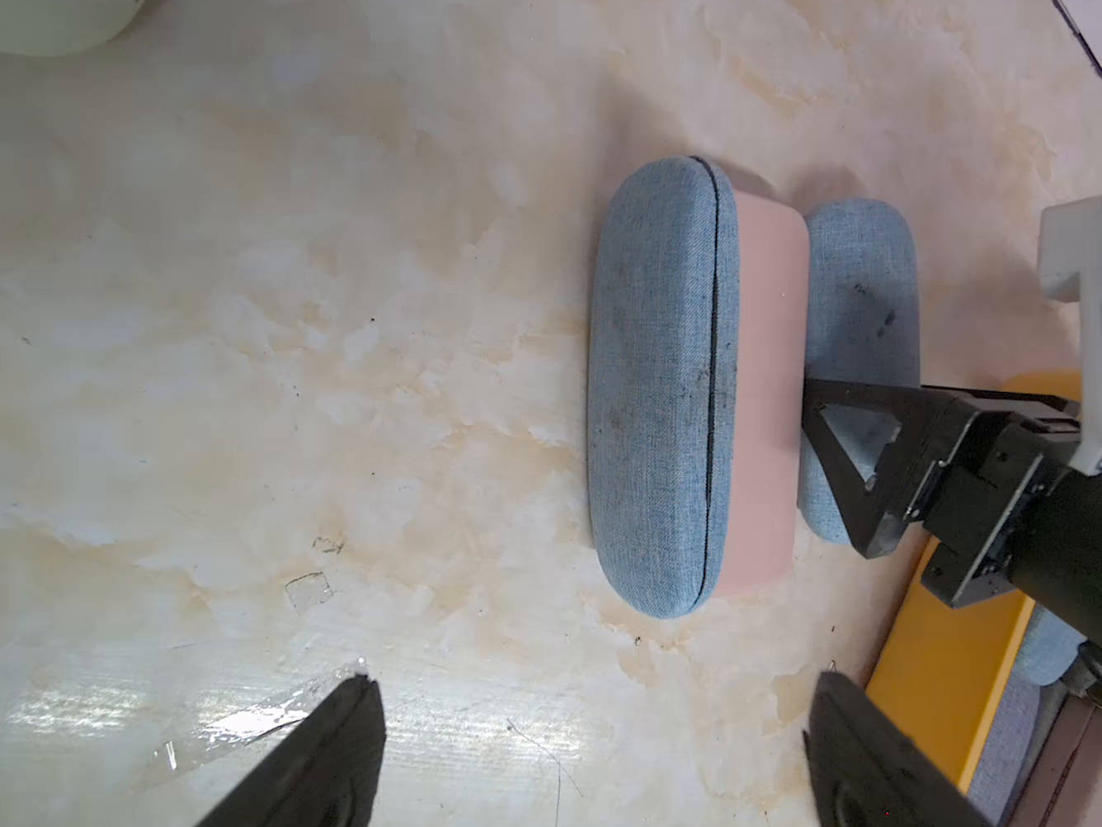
measured depth of the blue woven-fabric oblong case at x=666, y=282 (centimeters): 18.7
the blue woven-fabric oblong case at x=666, y=282 width (centimeters): 5.7
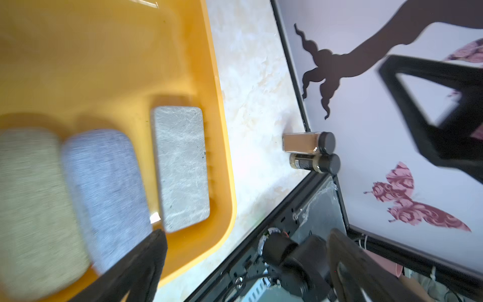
measured depth of the grey case at x=176, y=122 (centimeters): 24.0
the grey case at x=176, y=122 width (centimeters): 7.0
